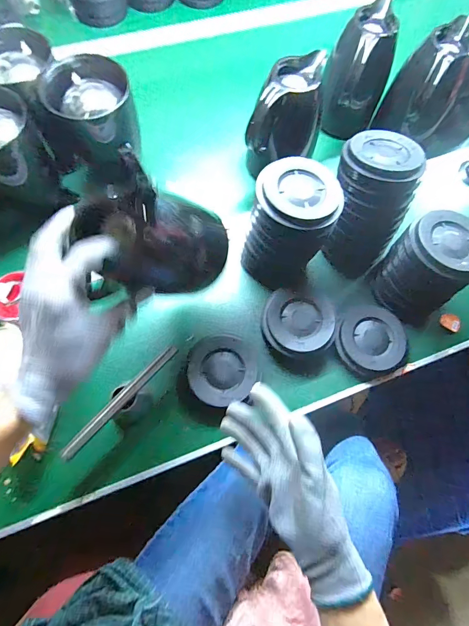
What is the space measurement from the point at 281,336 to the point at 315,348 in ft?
0.186

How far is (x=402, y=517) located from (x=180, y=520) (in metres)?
0.790

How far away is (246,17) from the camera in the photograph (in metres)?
0.887

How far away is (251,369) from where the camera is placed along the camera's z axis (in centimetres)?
54.9

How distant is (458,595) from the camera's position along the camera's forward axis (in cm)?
120.1

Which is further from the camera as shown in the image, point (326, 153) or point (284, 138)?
point (326, 153)

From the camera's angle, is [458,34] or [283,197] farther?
[458,34]

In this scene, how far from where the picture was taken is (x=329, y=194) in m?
0.481

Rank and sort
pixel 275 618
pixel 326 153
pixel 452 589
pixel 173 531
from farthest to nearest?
pixel 452 589 → pixel 326 153 → pixel 173 531 → pixel 275 618

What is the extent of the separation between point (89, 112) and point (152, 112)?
0.258 meters

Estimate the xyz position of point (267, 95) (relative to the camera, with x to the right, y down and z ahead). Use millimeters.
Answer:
(51, -331, 522)

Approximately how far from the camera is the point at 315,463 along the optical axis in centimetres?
32.1

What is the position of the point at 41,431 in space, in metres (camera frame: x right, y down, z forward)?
(-0.273, 0.167, 0.508)

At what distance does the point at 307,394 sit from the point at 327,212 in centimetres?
29.2

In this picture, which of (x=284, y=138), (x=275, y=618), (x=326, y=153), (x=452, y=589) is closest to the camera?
(x=275, y=618)

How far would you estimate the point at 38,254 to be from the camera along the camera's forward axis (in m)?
0.316

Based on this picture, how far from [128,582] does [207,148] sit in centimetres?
79.3

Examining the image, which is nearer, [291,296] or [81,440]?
[81,440]

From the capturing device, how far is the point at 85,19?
839 mm

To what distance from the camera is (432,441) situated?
96.6cm

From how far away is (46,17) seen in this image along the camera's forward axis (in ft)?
2.687

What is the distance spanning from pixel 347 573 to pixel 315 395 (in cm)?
28.5

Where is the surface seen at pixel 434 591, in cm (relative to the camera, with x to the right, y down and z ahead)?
(70.0, 97.2, 123.5)
